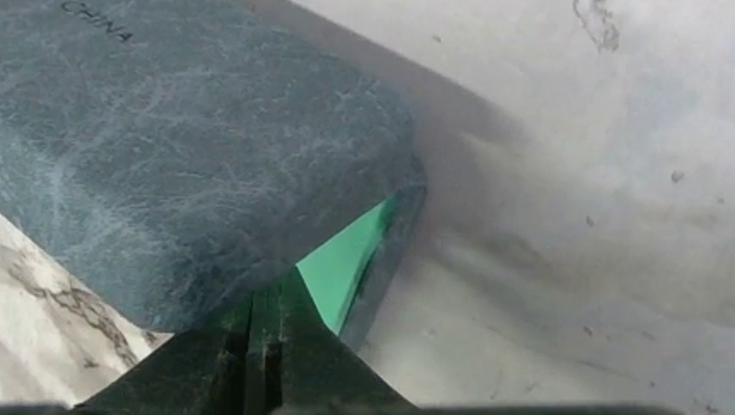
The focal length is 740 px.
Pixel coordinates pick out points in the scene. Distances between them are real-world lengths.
Q1. Report the point-to-point distance between the point at 405,55 and the point at 168,248. Tell me briefly.
A1. Best guess: 7.9 cm.

Q2. What's the depth to the point at 570,332? Tell me briefly.
A2. 15.6 cm, roughly.

Q3. Report the depth value at the point at 511,364. Answer in a sentence.
A3. I'd estimate 16.5 cm.

Q4. Tell me if the point at 173,345 is nearer to the camera than 5.7 cm. (yes/no)
A4. No.

Q5. How far off is the point at 168,248 from whoever took this picture? Answer in a sentence.
A5. The point at 168,248 sits about 10.1 cm away.

Q6. Given the point at 727,193 and the point at 405,55, return the one closer to the camera. Tell me briefly.
A6. Should be the point at 727,193.

Q7. What is the true 3D distance from the point at 727,193 to the point at 260,77? Tell me briefly.
A7. About 8.6 cm apart.

